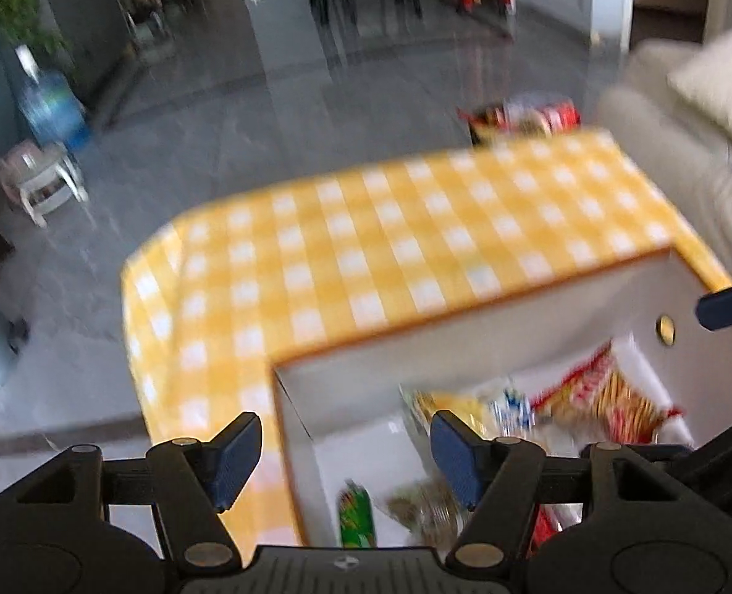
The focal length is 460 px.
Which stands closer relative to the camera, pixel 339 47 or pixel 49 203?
pixel 49 203

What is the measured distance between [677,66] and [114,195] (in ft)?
5.399

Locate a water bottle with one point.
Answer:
(50, 110)

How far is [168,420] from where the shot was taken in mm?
359

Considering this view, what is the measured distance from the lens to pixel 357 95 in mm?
1653

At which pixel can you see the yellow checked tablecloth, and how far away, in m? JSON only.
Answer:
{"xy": [406, 245], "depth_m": 0.469}

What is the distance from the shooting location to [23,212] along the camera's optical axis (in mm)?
1469

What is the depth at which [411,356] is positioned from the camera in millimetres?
290

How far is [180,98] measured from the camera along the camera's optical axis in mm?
1929

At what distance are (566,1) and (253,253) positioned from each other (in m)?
2.330

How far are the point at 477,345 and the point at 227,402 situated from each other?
20.8 cm

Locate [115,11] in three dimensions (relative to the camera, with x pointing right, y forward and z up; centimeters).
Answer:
(-173.3, 243.7, 204.5)

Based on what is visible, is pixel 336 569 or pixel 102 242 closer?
pixel 336 569

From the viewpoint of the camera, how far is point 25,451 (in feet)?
2.573

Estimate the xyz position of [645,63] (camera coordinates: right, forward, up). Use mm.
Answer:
(527, 667, 441)

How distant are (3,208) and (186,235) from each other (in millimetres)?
1711

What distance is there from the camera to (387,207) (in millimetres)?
510

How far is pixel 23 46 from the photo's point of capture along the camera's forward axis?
1399 millimetres
